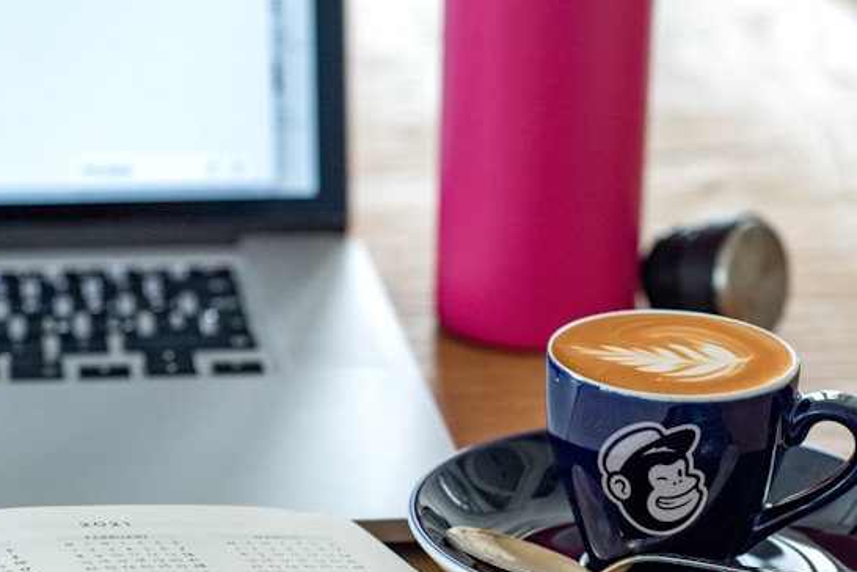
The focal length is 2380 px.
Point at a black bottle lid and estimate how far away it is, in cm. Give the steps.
Location: (719, 271)
Endpoints: (642, 266), (787, 272)
Apparent size = sqrt((787 - 642)**2 + (272 - 266)**2) = 145 px
Actual size ~ 6.0 cm
Depth = focal length * actual size / apparent size = 2380 * 6.0 / 145 = 98.5 cm
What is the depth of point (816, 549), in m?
0.805
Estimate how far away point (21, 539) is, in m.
0.750
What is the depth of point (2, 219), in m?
1.053
